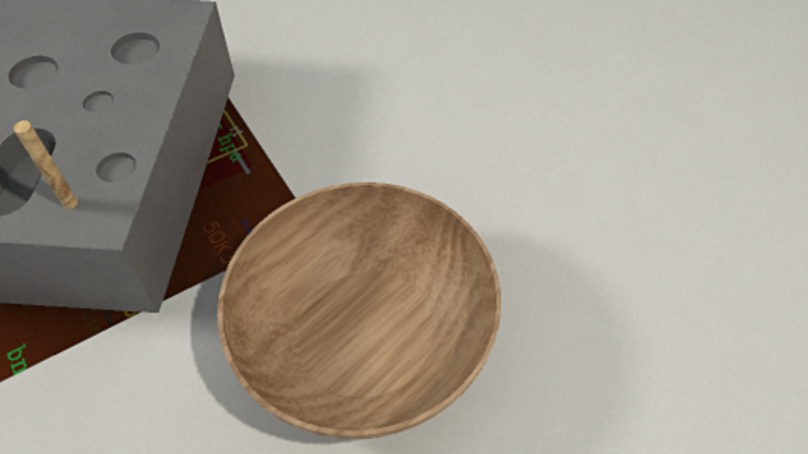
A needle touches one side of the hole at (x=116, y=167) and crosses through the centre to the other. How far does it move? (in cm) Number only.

2.2

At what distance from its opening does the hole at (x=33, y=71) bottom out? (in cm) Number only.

0.6

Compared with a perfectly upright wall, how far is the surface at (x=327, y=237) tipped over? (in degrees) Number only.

43

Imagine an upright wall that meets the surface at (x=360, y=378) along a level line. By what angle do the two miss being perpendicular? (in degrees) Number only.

0

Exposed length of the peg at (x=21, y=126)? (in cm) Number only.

6.4

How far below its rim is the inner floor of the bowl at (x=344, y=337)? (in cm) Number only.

4.8

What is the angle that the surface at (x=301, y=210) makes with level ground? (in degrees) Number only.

77

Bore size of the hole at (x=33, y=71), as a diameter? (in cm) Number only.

2.9

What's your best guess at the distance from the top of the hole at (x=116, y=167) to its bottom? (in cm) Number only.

0.5

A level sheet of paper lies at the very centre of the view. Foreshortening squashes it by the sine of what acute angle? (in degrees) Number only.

57

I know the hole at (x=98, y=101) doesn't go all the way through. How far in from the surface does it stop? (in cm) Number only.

0.3

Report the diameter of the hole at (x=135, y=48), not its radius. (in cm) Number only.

3.0

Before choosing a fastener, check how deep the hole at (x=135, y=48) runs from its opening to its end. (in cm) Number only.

0.6

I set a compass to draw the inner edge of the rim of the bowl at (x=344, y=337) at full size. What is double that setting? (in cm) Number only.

15.1

